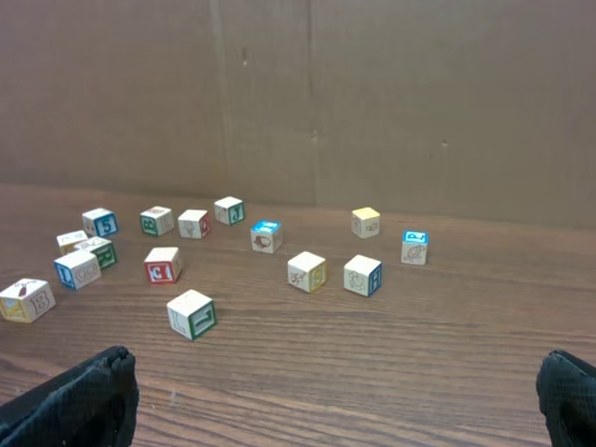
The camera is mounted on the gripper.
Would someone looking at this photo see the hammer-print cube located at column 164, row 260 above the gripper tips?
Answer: Yes.
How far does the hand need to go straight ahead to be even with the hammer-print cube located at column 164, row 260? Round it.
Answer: The hammer-print cube located at column 164, row 260: 31 centimeters.
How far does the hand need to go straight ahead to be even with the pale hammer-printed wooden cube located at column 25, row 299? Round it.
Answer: The pale hammer-printed wooden cube located at column 25, row 299: 24 centimeters.
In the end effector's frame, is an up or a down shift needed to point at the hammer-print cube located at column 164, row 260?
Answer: To aim directly at the hammer-print cube located at column 164, row 260, the end effector must shift, in its own frame, down.
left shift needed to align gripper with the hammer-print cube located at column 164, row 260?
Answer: Yes
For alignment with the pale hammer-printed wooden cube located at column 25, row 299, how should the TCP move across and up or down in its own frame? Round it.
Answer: The in-plane displacement from the gripper axis to the pale hammer-printed wooden cube located at column 25, row 299 amounts to 31 centimeters to the left and 15 centimeters down.
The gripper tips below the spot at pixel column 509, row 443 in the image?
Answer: No.
